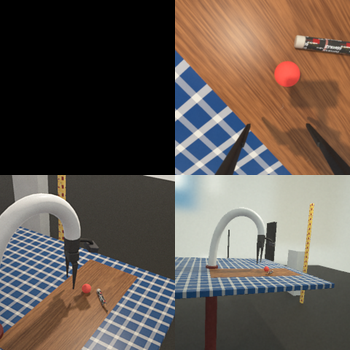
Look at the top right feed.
the marker at (330, 45) depth (from camera):
161 mm.
the surface at (279, 126) depth from viewpoint:
215 mm.
the ball at (287, 74) depth estimate:
154 mm.
